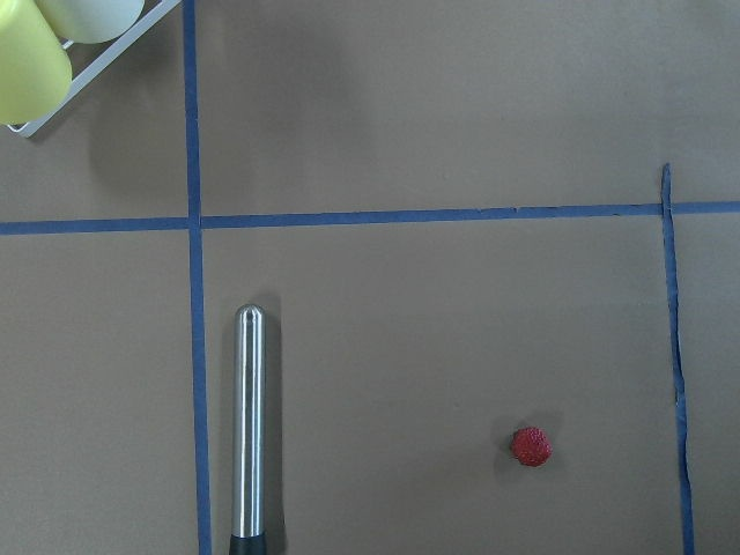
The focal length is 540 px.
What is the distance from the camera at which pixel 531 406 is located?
0.447 meters

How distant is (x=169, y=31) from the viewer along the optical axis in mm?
435

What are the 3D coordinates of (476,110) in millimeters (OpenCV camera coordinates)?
(90, -144, 455)

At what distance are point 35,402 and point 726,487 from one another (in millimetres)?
572

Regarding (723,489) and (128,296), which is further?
(723,489)

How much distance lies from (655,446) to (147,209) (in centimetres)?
46.3

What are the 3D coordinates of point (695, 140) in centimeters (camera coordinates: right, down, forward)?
(28.6, -12.4, 47.2)

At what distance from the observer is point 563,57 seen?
465mm

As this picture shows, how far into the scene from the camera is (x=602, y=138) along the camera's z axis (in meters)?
0.464

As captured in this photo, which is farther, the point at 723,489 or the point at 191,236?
the point at 723,489

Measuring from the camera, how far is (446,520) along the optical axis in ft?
1.432

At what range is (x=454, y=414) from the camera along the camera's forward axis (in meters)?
0.441

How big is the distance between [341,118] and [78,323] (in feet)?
0.870

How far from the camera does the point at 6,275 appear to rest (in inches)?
16.36

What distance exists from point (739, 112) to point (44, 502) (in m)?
0.665

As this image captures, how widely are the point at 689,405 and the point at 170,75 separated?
0.513 meters

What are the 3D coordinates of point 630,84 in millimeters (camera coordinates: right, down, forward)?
(227, -171, 469)

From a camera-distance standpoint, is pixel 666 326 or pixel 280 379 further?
pixel 666 326

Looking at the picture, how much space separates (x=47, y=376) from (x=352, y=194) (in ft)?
0.908

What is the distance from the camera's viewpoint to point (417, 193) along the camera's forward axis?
44.7 cm

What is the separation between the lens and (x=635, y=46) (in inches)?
18.55
